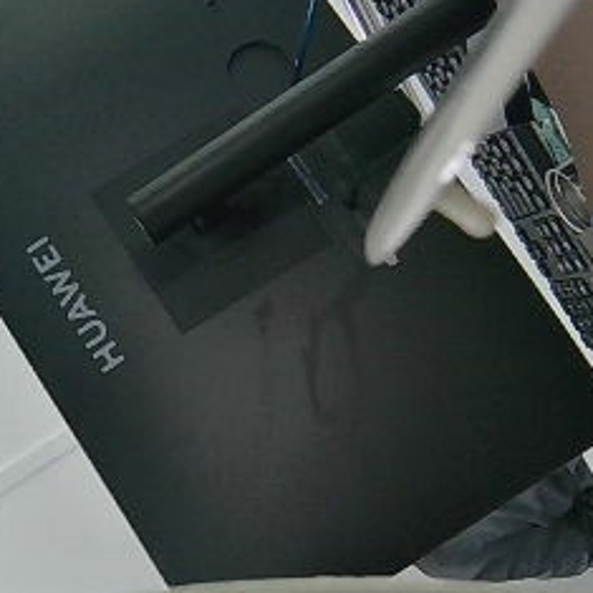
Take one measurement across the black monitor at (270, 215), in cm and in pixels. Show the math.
Actual size ~ 30.9 cm
Edge pixels: (33, 364), (414, 126)
Size in the image = sqrt((414 - 33)**2 + (364 - 126)**2) = 449 px
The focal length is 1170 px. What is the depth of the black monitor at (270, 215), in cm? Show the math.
Distance = focal length * actual size / size in the image = 1170 * 30.9 / 449 = 80.5 cm
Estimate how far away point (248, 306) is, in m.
0.784
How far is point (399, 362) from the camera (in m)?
0.775
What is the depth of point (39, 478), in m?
2.593
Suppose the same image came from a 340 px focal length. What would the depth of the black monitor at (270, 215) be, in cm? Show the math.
Distance = focal length * actual size / size in the image = 340 * 30.9 / 449 = 23.4 cm
